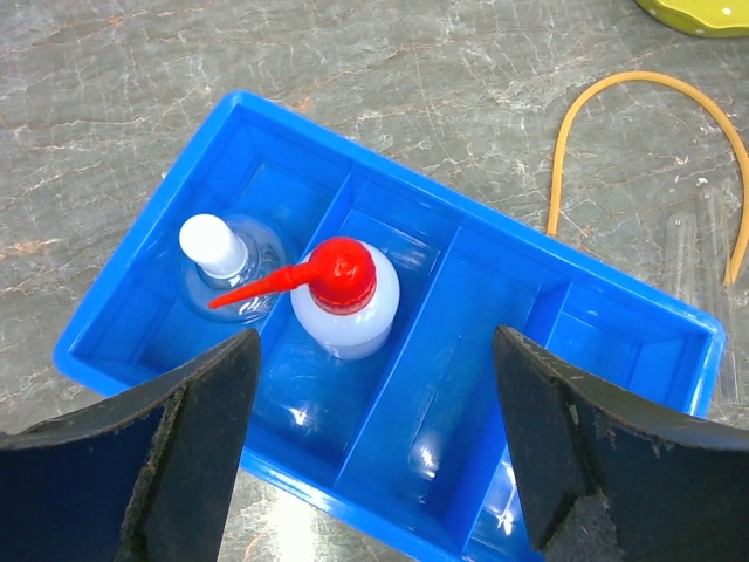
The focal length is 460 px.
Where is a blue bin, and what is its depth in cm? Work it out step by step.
Pixel: (141, 293)
Edge pixels: (318, 507), (469, 199)
Apparent size = sqrt((469 - 318)**2 + (507 - 199)**2) = 343 px
Real size ~ 19.4 cm
Distance from the camera = focal length * real size / apparent size = 460 * 19.4 / 343 = 26.0 cm
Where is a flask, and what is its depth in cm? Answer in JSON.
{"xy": [228, 258], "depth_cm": 26.1}
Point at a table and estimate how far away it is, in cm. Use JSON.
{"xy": [105, 105], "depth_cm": 37.7}
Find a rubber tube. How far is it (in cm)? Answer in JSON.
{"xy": [562, 141], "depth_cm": 39.1}
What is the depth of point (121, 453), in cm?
7.1
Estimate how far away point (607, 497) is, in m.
0.07
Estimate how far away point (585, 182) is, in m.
0.39
